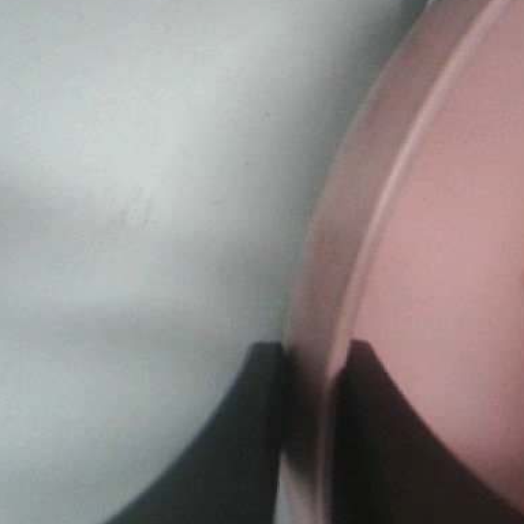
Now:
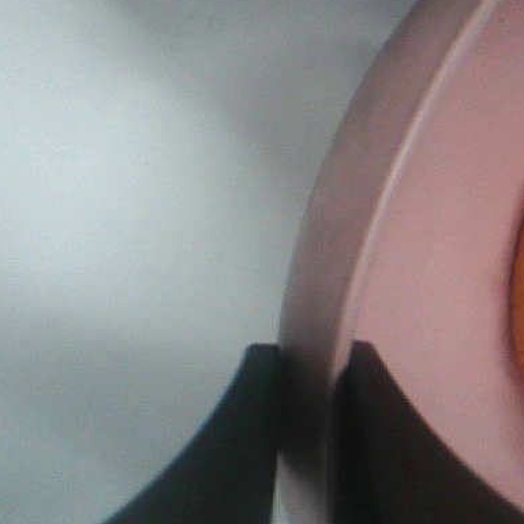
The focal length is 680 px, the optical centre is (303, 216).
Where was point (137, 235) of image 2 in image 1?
out of view
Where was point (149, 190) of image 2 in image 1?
out of view
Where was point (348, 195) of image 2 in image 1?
moved
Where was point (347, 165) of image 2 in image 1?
moved
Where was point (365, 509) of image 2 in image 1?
on the gripper
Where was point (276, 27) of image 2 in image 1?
out of view
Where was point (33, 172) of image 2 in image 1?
out of view
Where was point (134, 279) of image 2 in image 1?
out of view
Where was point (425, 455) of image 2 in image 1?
on the gripper
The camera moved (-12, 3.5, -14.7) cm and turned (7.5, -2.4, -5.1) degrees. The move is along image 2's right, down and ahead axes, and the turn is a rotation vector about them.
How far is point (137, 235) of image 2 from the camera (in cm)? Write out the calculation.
In image 1: out of view, so can't triangulate
Estimated depth ≈ 25.7 cm
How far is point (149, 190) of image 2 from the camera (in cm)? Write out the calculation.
In image 1: out of view, so can't triangulate
Estimated depth ≈ 25.6 cm
